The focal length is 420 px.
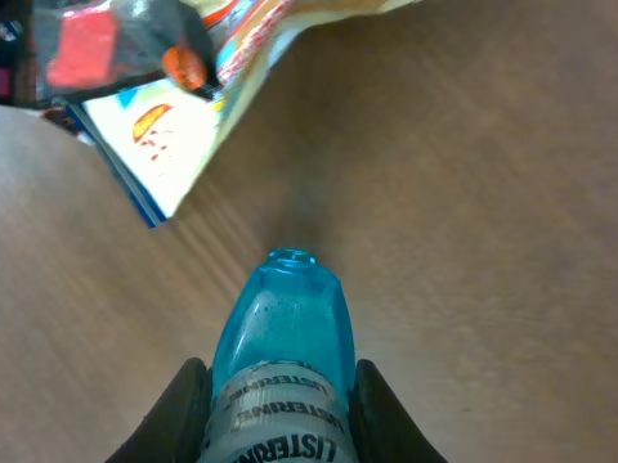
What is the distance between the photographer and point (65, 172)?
0.821ft

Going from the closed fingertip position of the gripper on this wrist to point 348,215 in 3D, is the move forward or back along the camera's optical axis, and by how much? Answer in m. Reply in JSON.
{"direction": "forward", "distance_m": 0.157}

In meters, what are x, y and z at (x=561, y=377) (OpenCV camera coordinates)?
(0.148, 0.086, 0.254)

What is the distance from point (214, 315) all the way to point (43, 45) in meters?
0.175

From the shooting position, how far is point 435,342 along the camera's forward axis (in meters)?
0.253

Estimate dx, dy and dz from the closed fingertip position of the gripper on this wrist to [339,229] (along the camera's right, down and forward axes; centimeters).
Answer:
(2.5, -3.6, 15.7)

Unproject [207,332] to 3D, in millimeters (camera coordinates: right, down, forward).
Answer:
(-62, 62, 253)

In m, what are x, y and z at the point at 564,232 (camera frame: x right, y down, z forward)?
(0.148, 0.000, 0.252)

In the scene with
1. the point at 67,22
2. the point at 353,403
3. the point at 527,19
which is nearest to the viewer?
the point at 353,403

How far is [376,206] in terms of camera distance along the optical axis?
25.1cm

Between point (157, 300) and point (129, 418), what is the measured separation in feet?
0.255

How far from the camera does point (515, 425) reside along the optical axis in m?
0.255

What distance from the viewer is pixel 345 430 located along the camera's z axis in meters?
0.078

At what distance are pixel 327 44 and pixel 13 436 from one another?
316mm

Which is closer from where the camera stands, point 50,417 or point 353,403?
point 353,403

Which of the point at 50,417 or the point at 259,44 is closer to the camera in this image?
the point at 259,44

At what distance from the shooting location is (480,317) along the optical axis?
253 mm

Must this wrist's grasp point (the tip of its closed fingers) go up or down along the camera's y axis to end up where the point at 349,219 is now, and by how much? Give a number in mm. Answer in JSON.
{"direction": "up", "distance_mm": 42}

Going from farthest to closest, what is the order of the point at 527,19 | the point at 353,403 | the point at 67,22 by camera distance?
the point at 527,19 > the point at 67,22 > the point at 353,403

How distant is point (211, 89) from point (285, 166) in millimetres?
73

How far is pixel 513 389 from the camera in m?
0.254

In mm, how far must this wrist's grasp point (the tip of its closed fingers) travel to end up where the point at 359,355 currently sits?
168

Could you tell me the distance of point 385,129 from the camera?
250 mm

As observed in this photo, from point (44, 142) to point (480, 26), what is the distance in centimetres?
27.4

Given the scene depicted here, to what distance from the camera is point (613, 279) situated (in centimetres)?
25.3

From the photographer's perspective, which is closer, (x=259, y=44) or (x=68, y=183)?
(x=259, y=44)

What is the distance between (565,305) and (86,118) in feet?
0.967
